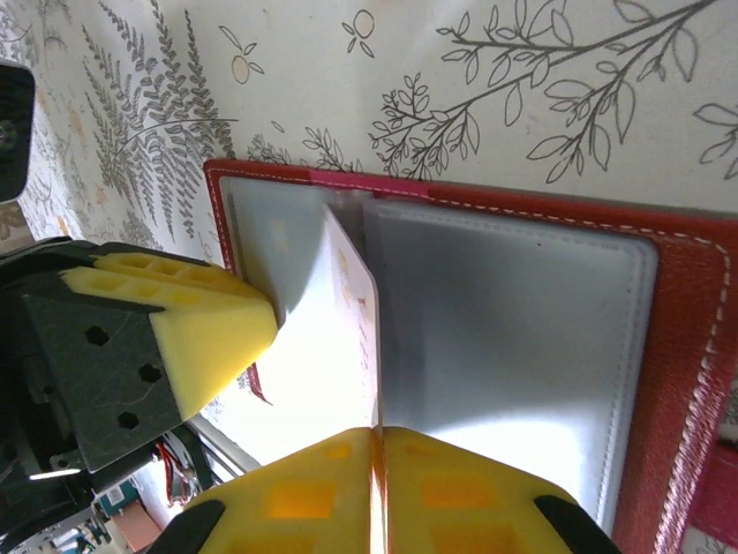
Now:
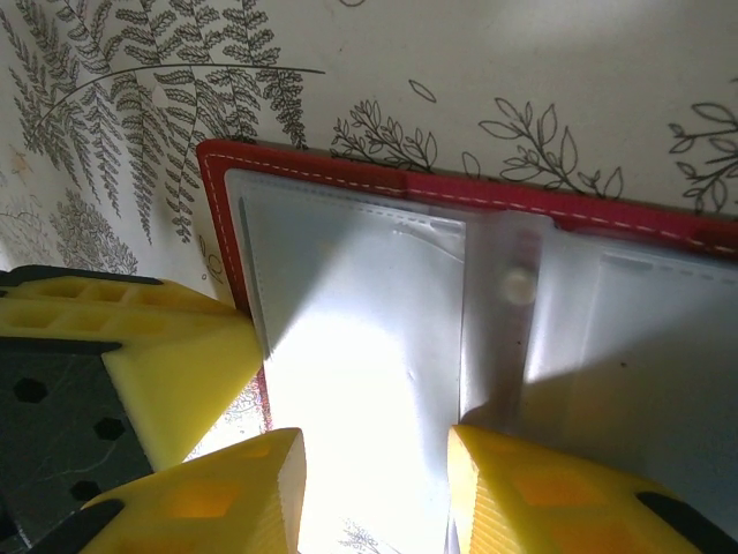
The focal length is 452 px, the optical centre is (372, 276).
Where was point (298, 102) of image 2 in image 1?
[229, 138]
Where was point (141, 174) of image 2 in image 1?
[164, 194]
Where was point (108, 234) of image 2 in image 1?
[152, 240]
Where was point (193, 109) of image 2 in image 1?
[184, 147]
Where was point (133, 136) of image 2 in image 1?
[158, 169]
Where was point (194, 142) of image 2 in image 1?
[188, 168]
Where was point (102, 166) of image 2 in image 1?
[144, 191]
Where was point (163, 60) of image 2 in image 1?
[167, 119]
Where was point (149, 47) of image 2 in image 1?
[160, 112]
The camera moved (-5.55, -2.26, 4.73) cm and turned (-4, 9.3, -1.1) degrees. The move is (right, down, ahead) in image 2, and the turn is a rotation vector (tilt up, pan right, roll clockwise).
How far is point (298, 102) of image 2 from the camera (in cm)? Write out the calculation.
In image 1: (229, 138)
Lens distortion: small
With the camera's turn undone = (229, 138) rotated by (4, -9.3, 1.1) degrees = (141, 88)
Disparity in x = 141 - 298 = -157 px
Pixels from centre = 141 - 372 = -231 px
Depth = (focal length * move right - pixels from centre * move ahead) / disparity = (452 * (-5.55) - (-231) * 4.73) / (-157) = (-2508.6 - (-1092.63)) / (-157) = -1415.97 / (-157) = 9.0 cm
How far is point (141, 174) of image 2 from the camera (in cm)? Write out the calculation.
In image 1: (164, 194)
Lens distortion: small
With the camera's turn undone = (164, 194) rotated by (4, -9.3, 1.1) degrees = (65, 146)
Disparity in x = 65 - 141 = -76 px
Pixels from centre = 65 - 372 = -307 px
Depth = (focal length * move right - pixels from centre * move ahead) / disparity = (452 * (-5.55) - (-307) * 4.73) / (-76) = (-2508.6 - (-1452.11)) / (-76) = -1056.49 / (-76) = 13.9 cm
